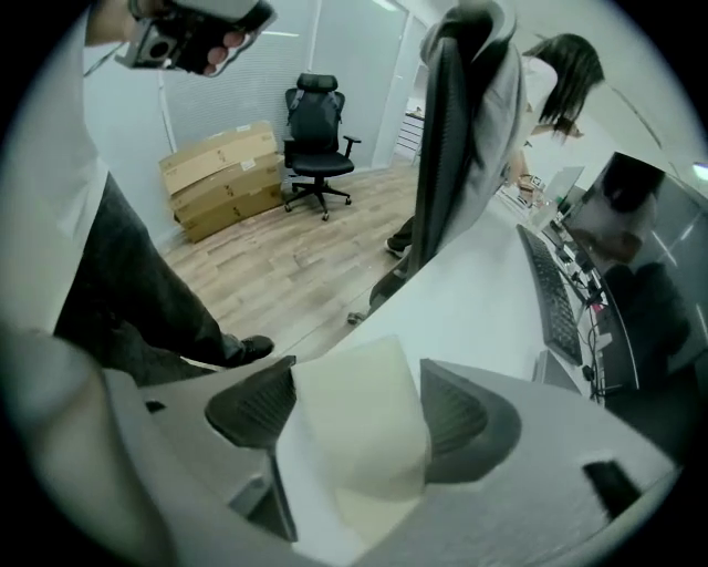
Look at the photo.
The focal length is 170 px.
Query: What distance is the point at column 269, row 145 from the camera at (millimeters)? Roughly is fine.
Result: 1035
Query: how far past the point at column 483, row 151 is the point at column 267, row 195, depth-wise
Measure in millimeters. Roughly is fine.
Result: 1123
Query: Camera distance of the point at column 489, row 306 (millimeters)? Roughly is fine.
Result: 202
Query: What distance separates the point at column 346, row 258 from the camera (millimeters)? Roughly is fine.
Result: 1248
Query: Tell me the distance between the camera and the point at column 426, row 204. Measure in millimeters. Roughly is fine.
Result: 182
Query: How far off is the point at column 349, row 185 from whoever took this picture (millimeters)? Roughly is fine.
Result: 1963
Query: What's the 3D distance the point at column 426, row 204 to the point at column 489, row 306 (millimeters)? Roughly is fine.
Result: 170
